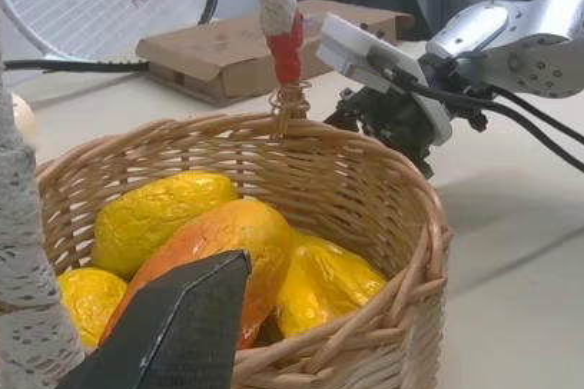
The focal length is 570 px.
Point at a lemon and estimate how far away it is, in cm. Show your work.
Position in the image: (139, 220)
Edge pixels: (92, 261), (209, 173)
Apparent span = sqrt((209 - 92)**2 + (261 - 173)**2) = 146 px
True span ~ 7.3 cm
Distance from the camera = focal length * true span / apparent span = 570 * 7.3 / 146 = 28.5 cm
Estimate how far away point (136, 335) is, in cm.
6.7
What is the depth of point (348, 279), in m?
0.276
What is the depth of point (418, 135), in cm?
37.3
